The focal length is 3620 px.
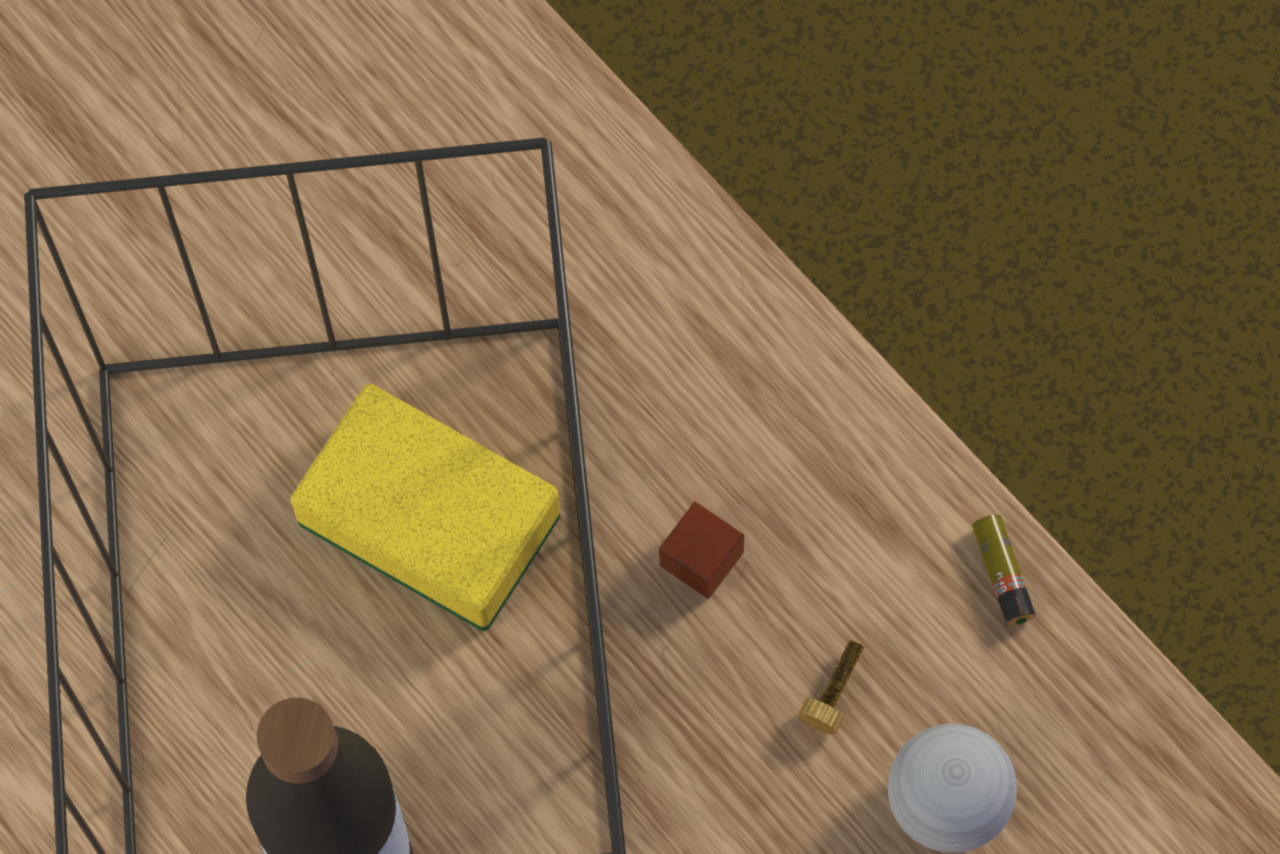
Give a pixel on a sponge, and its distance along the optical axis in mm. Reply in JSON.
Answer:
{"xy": [426, 506], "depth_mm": 1637}

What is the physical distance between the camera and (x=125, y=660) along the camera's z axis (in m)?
1.647

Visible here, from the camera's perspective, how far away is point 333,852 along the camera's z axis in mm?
1469

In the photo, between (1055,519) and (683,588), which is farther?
(1055,519)

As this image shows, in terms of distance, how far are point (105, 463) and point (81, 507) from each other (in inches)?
3.93

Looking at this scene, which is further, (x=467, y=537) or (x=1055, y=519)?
(x=1055, y=519)

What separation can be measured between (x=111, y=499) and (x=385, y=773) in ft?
0.845

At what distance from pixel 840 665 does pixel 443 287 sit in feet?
0.816

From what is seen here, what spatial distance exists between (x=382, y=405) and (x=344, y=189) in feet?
0.430

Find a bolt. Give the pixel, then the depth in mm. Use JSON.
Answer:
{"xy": [824, 708], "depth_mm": 1618}

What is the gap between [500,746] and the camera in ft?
5.361

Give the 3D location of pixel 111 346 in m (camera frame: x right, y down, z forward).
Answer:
(-0.249, -0.038, 1.704)

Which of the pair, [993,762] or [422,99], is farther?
[422,99]

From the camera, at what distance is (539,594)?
5.442 feet

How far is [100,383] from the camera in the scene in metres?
1.693

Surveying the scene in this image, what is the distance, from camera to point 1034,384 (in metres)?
2.686

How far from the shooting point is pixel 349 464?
164.4 centimetres

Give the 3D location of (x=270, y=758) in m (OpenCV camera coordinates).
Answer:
(-0.143, 0.128, 1.395)

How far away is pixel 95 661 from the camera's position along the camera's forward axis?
5.416 ft
